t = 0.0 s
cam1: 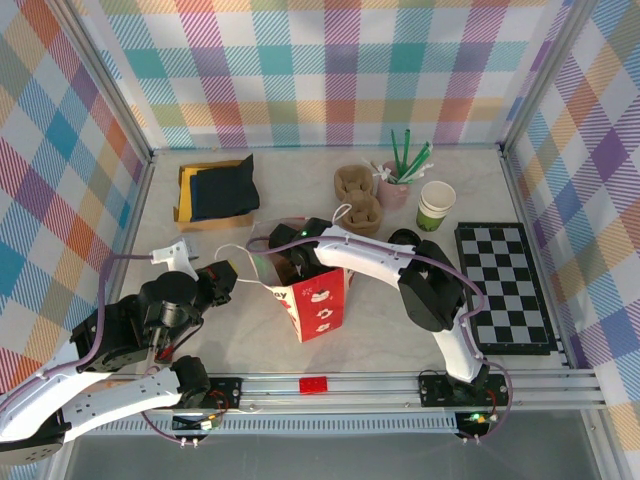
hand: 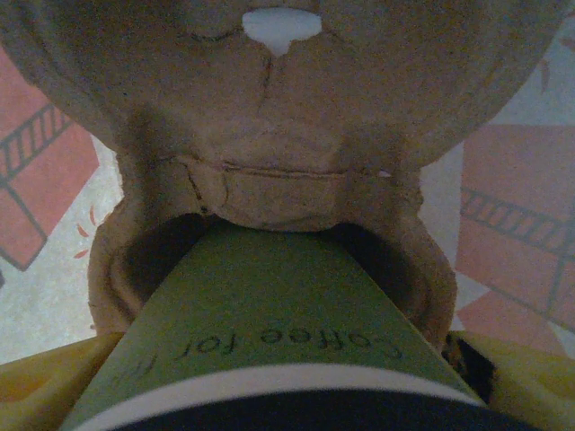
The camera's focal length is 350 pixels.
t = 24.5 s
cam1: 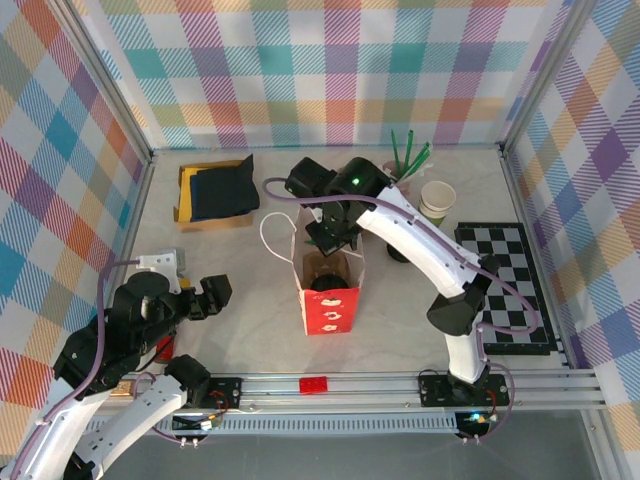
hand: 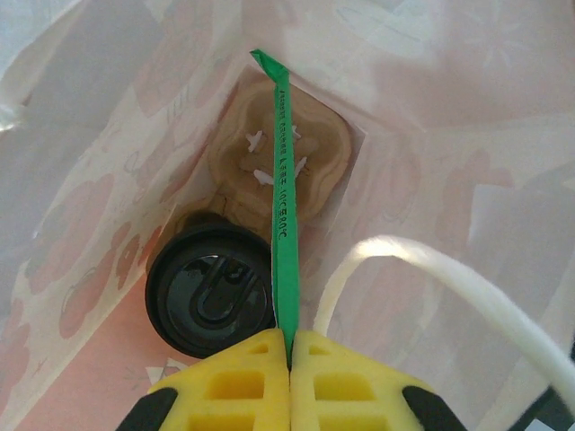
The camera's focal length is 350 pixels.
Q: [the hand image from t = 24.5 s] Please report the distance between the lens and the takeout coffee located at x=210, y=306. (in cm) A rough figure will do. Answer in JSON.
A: {"result_cm": 21}
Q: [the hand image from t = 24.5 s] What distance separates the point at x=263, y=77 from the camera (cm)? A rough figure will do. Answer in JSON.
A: {"result_cm": 28}
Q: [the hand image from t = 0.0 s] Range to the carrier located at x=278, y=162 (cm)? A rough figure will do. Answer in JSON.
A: {"result_cm": 9}
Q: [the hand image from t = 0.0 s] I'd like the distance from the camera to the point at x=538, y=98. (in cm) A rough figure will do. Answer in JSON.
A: {"result_cm": 11}
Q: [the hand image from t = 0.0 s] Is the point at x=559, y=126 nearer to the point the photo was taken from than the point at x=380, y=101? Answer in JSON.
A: {"result": false}
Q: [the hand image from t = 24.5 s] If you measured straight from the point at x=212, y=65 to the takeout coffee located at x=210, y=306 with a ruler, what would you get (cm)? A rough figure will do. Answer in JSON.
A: {"result_cm": 14}
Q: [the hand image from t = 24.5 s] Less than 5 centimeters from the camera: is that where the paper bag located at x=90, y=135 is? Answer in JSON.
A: {"result": false}
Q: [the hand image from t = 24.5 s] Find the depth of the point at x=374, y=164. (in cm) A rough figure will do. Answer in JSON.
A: {"result_cm": 24}
